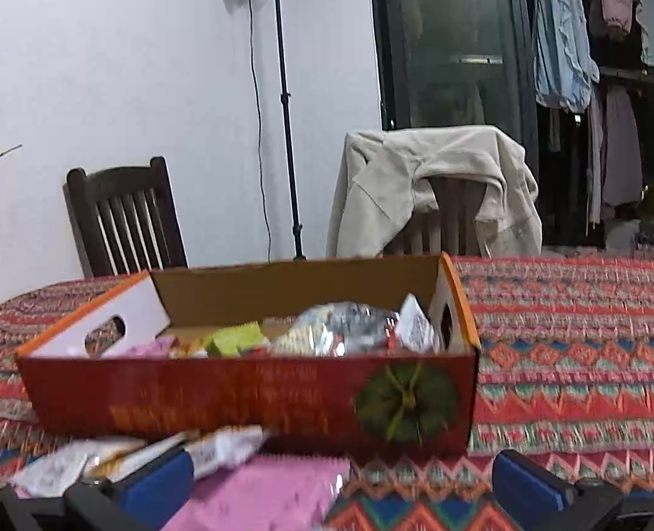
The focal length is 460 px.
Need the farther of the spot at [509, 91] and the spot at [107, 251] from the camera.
the spot at [509, 91]
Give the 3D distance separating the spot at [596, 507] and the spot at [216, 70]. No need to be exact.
179 centimeters
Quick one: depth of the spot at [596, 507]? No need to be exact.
7 centimeters
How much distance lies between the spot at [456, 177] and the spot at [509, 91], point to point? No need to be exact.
103 centimeters
